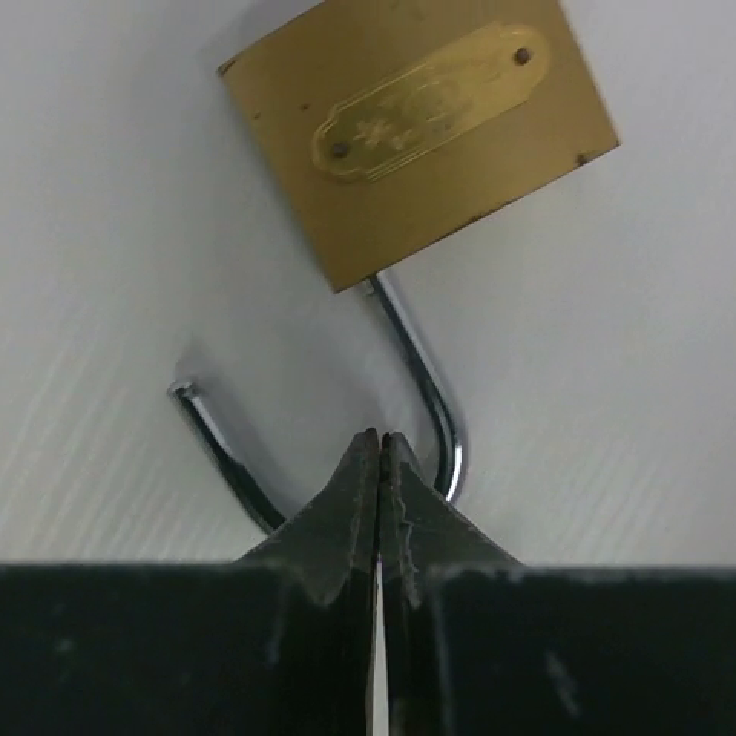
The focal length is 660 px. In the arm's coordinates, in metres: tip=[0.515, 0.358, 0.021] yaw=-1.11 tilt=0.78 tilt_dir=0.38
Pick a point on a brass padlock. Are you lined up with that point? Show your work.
Brass padlock: pixel (423, 108)
Spot straight below the gripper: (377, 439)
Error right in the picture ≈ 0.007 m
Error up in the picture ≈ 0.068 m
Picture right, in the arm's axes = (cos(yaw), sin(yaw)) = (cos(-1.11), sin(-1.11)) = (0.445, -0.896)
Picture up, in the arm's axes = (-sin(yaw), cos(yaw)) = (0.896, 0.445)
Move = error right × picture right + error up × picture up = 0.007 × (0.445, -0.896) + 0.068 × (0.896, 0.445) = (0.064, 0.024) m
Target = tip + move = (0.515, 0.358) + (0.064, 0.024) = (0.579, 0.382) m
Length of the move = √(0.064² + 0.024²) = 0.068 m
Lined up (within 0.02 m)? 0.068 ≥ 0.02, so no
